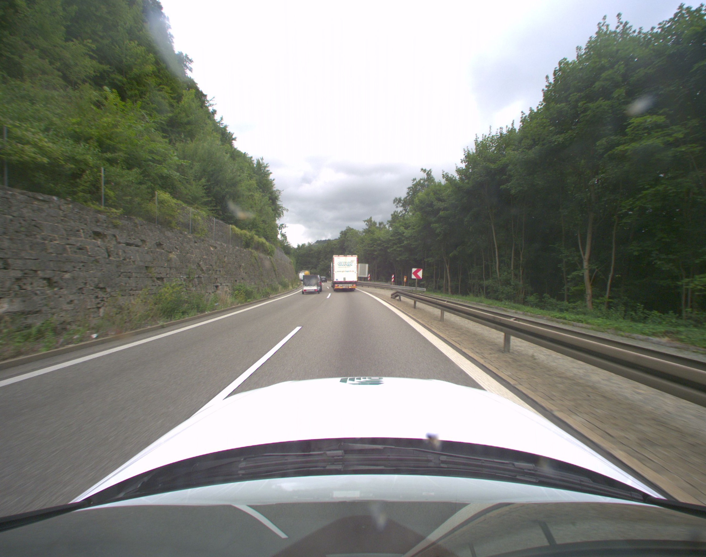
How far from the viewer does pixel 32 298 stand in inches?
243

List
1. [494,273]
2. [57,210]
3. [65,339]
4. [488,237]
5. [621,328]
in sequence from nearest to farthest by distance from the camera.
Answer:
[65,339]
[57,210]
[621,328]
[494,273]
[488,237]

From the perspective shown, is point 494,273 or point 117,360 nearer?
point 117,360

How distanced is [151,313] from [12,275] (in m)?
3.68

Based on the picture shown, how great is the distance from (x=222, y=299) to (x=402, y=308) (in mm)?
9800

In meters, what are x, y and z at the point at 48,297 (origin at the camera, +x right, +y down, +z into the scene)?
(-7.63, 0.51, 6.50)

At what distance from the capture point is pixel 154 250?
10.5 meters

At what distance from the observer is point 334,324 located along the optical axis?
8.64 metres

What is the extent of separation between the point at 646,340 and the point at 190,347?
13800 mm

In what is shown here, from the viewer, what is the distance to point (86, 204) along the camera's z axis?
8652 mm

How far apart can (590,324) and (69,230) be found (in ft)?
60.5

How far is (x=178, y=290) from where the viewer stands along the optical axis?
10.1m

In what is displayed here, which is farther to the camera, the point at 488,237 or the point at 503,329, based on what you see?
the point at 488,237

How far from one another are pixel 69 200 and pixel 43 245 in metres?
1.51

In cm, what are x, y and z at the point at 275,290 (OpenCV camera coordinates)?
(-772, 126, 2485)

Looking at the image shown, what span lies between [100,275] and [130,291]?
103cm

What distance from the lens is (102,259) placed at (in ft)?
26.8

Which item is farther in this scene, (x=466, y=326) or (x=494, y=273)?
(x=494, y=273)

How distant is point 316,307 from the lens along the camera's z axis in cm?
1381

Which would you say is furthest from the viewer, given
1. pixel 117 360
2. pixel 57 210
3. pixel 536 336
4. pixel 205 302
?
pixel 205 302

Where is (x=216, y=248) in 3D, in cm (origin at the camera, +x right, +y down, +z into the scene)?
(-851, -172, 1596)

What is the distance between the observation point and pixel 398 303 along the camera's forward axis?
1502 cm

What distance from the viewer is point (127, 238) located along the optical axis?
9420 millimetres
